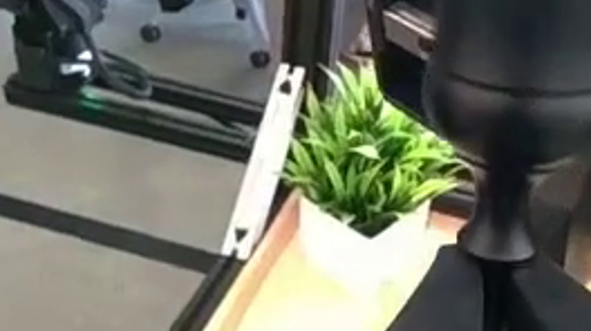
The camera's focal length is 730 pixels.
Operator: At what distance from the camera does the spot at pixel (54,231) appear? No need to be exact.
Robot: About 186 centimeters
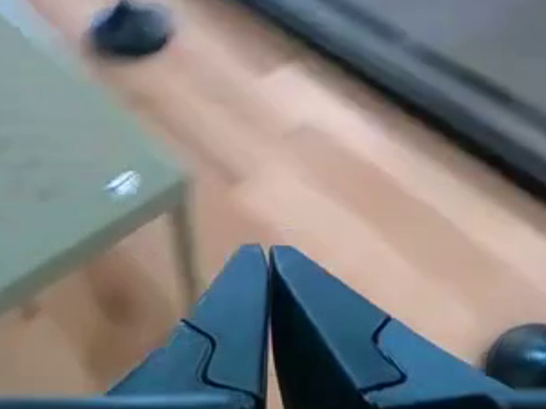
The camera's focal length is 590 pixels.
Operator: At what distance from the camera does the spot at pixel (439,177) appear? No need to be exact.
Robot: About 40 centimeters
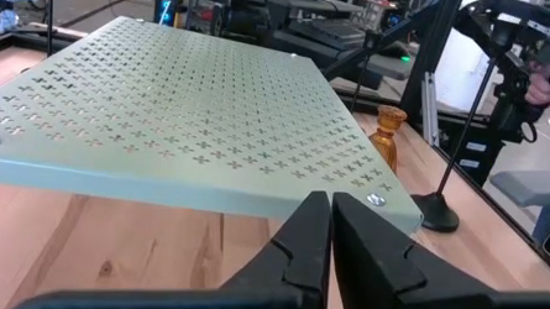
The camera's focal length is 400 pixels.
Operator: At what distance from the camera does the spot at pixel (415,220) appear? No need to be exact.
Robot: About 19 centimeters
